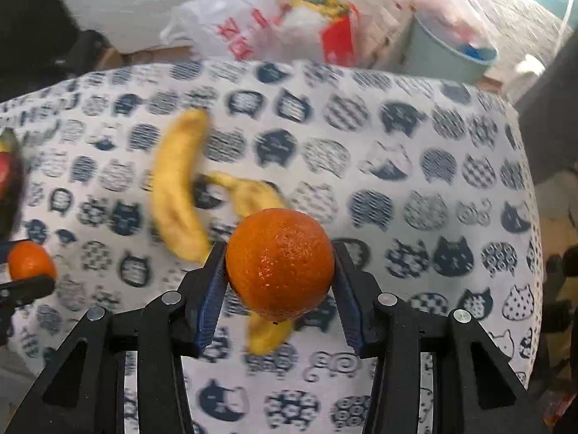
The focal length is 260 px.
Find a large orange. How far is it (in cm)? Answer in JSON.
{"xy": [279, 253], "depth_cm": 9.0}
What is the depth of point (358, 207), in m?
0.217
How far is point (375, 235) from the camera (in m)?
0.206
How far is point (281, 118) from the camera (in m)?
0.242
